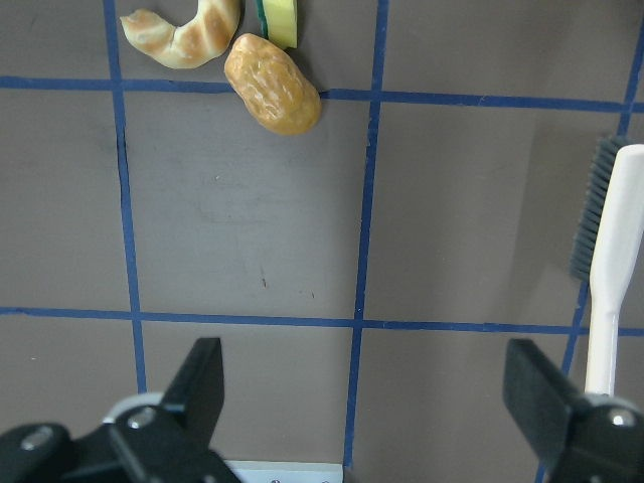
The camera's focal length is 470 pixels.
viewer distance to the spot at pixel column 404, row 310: 487 mm.
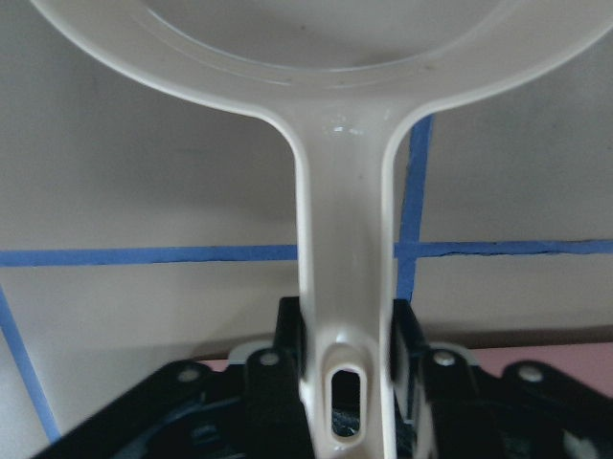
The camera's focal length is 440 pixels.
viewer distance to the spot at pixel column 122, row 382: 264 mm.
